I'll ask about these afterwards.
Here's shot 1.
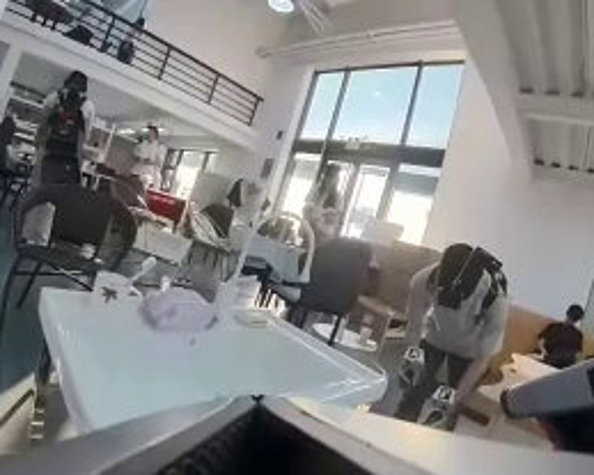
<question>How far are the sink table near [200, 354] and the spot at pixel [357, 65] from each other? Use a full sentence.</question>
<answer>The 3D distance between the sink table near [200, 354] and the spot at pixel [357, 65] comes to 24.1 ft.</answer>
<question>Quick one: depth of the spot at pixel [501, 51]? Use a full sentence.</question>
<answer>In camera coordinates, the spot at pixel [501, 51] has a depth of 7.5 ft.</answer>
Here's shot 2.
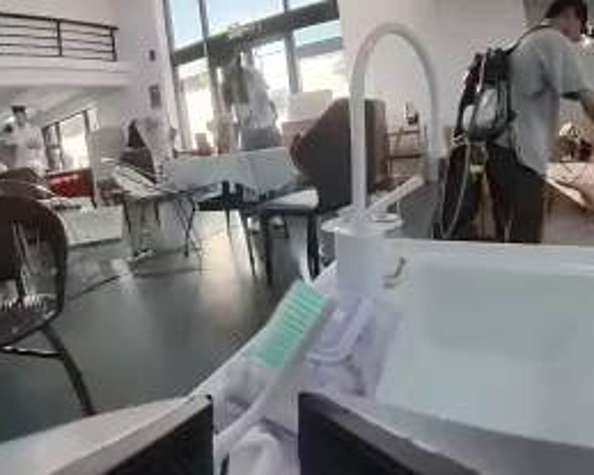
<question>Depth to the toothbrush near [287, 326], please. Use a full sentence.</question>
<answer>The distance from the camera to the toothbrush near [287, 326] is 0.8 ft.</answer>
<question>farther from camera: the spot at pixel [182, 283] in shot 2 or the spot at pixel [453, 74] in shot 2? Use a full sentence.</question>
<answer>Of the spot at pixel [182, 283] in shot 2 and the spot at pixel [453, 74] in shot 2, the camera is farther from the spot at pixel [453, 74] in shot 2.</answer>
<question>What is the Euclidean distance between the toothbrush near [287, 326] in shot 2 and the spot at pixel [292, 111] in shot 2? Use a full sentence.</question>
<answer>The distance separating the toothbrush near [287, 326] in shot 2 and the spot at pixel [292, 111] in shot 2 is roughly 15.2 ft.</answer>
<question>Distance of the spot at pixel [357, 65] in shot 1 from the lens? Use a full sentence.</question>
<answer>The distance between the camera and the spot at pixel [357, 65] in shot 1 comes out to 22.2 ft.</answer>
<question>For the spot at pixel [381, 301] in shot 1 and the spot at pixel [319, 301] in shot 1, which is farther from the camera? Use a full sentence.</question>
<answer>Of the spot at pixel [381, 301] in shot 1 and the spot at pixel [319, 301] in shot 1, the camera is farther from the spot at pixel [381, 301] in shot 1.</answer>
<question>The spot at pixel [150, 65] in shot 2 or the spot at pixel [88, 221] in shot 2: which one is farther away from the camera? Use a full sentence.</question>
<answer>Of the two, the spot at pixel [150, 65] in shot 2 and the spot at pixel [88, 221] in shot 2, the farther is the spot at pixel [150, 65] in shot 2.</answer>
